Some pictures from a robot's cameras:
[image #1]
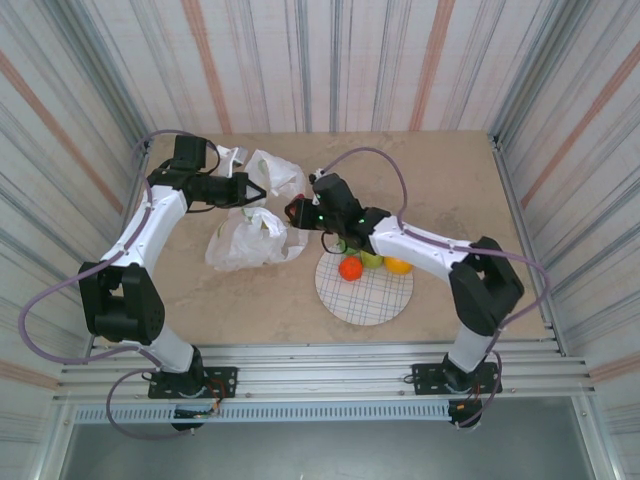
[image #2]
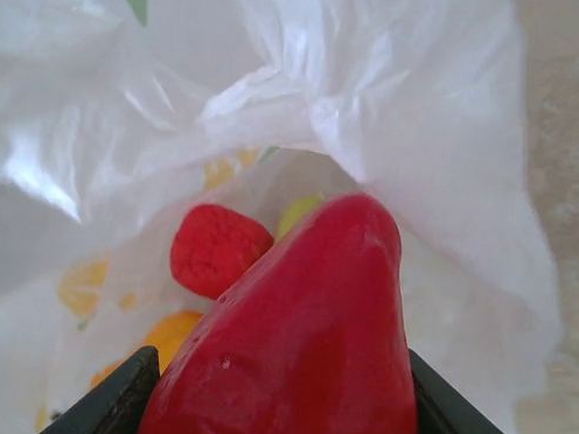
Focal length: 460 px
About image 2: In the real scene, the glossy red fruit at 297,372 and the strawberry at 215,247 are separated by 0.186 m, point to point.
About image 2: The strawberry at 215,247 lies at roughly 0.259 m from the camera.
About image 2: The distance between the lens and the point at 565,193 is 0.230 m.
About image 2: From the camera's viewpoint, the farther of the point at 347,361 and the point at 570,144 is the point at 570,144.
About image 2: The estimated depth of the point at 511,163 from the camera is 0.248 m.
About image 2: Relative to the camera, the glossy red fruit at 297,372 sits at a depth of 0.078 m.
